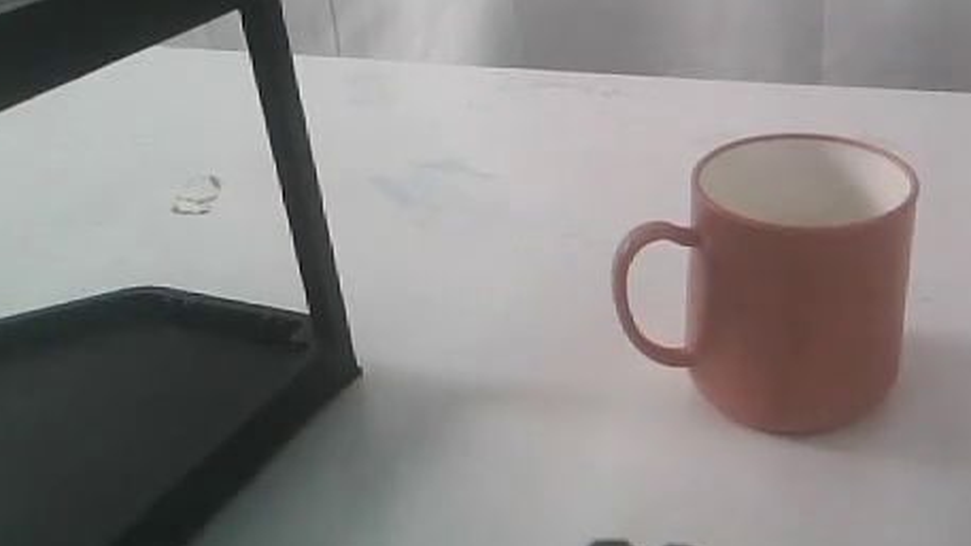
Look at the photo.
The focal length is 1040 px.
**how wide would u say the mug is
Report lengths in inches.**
4.2 inches, roughly.

